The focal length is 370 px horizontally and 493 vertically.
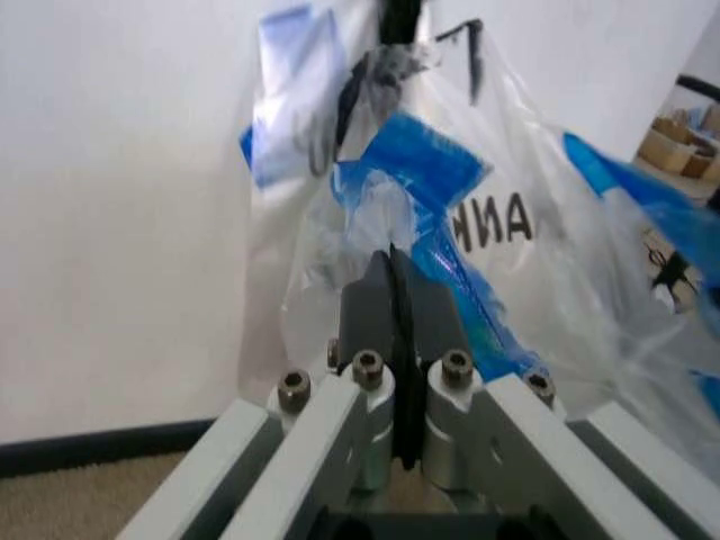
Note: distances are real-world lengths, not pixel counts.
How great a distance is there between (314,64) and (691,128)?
446.0 centimetres

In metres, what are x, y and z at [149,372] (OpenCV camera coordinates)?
(-0.287, 0.103, 0.500)

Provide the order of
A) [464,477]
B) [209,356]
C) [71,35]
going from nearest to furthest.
1. [464,477]
2. [71,35]
3. [209,356]

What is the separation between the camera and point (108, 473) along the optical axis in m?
0.537

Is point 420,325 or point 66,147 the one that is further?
point 66,147

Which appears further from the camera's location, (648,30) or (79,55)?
(648,30)

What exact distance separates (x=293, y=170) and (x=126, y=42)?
0.169m

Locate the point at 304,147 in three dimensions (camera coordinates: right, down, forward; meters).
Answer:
(-0.053, -0.094, 0.366)

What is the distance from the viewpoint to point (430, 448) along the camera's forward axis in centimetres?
9.4

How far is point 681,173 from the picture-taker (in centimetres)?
322.3

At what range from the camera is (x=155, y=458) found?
22.43 inches

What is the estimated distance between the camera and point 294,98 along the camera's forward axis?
355 mm

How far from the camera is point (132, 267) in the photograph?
1.390 ft

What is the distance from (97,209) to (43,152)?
5.8 cm

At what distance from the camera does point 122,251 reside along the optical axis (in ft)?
1.350

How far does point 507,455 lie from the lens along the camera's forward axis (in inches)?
2.84

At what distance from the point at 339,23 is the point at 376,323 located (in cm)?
31.9

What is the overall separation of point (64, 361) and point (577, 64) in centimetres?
73.2

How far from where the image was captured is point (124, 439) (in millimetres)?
537

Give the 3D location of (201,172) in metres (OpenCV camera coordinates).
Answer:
(-0.171, -0.083, 0.401)

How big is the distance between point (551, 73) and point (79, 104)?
0.551 metres

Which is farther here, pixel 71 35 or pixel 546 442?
pixel 71 35

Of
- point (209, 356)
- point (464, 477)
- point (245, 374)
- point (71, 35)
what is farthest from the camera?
point (209, 356)
